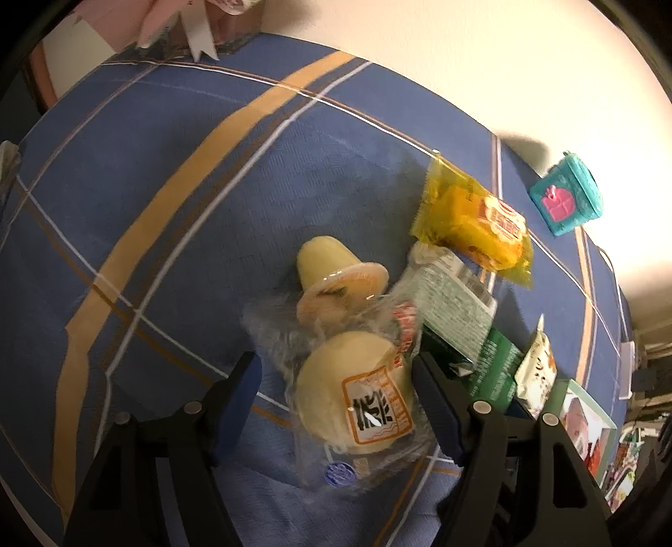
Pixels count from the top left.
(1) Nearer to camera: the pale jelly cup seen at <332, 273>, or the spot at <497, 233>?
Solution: Pretty sure it's the pale jelly cup seen at <332, 273>.
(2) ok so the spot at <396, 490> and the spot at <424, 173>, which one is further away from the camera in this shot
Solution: The spot at <424, 173>, it's more distant.
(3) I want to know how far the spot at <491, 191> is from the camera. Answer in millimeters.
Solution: It's roughly 206 mm from the lens.
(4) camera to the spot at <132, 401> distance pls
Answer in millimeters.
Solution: 99 mm.
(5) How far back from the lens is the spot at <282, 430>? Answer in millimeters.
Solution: Approximately 117 mm.
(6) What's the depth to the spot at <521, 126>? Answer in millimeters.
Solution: Maybe 225 mm.
